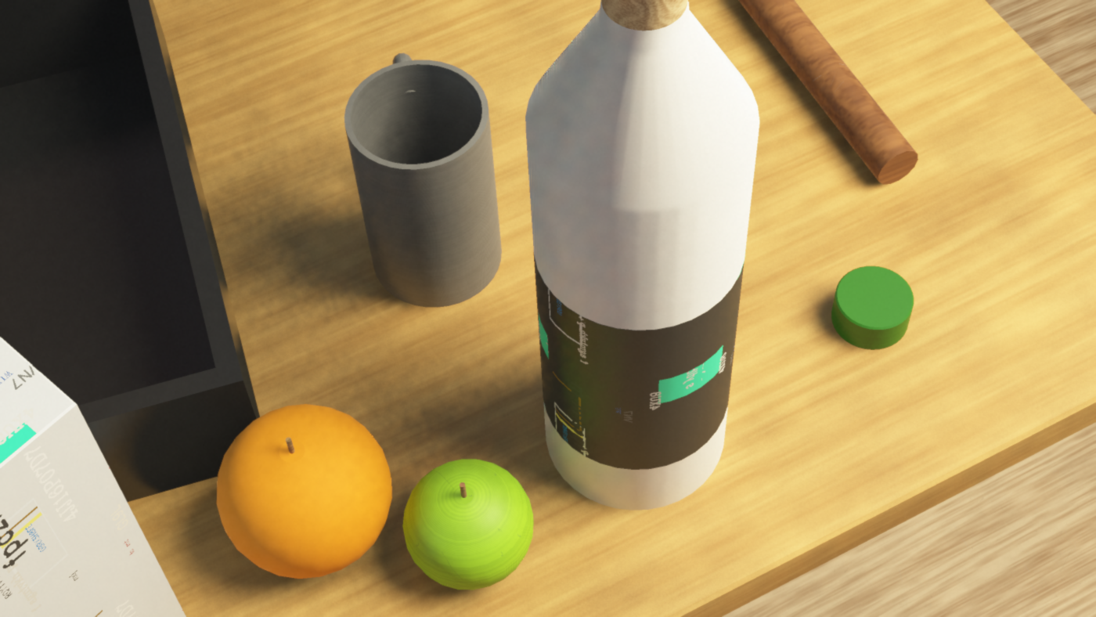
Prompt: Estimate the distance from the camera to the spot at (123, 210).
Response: 89.9 cm.

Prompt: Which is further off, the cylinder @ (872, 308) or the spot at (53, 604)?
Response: The cylinder @ (872, 308).

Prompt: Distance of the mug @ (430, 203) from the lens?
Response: 78.8 cm.

